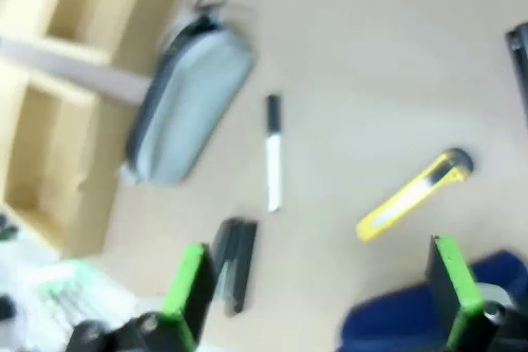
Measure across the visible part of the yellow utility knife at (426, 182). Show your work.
True size ≈ 14.7 cm
Opposite edges: (355, 229), (468, 156)
Apparent size = √((468 − 355)² + (229 − 156)²) = 135 px
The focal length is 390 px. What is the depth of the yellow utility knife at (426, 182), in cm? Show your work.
Distance from the camera = focal length × true size / apparent size = 390 × 14.7 / 135 = 42.5 cm
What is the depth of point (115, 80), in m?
0.534
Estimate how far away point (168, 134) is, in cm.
42.7
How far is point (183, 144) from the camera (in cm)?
44.9
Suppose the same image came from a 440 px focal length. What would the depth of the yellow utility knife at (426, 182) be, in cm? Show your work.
Distance from the camera = focal length × true size / apparent size = 440 × 14.7 / 135 = 47.9 cm
